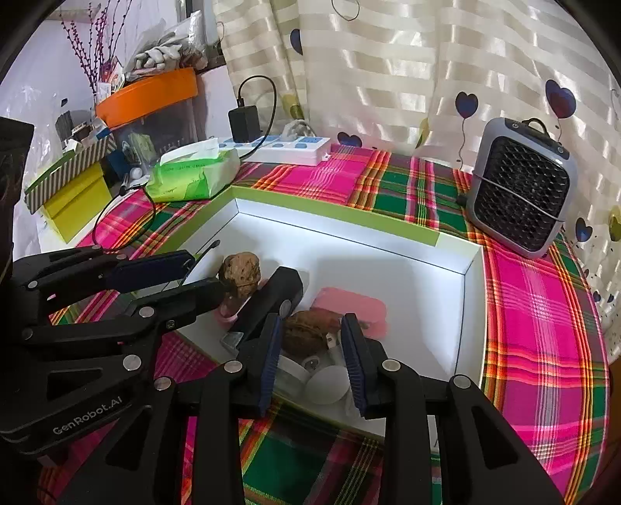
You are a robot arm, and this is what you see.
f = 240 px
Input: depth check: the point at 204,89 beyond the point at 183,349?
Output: Yes.
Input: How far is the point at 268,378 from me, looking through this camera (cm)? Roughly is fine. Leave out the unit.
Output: 8
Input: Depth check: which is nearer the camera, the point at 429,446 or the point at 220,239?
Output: point at 429,446
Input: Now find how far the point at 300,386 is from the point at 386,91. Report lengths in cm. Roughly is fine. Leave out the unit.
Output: 41
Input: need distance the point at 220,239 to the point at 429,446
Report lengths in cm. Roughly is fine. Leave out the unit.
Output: 23
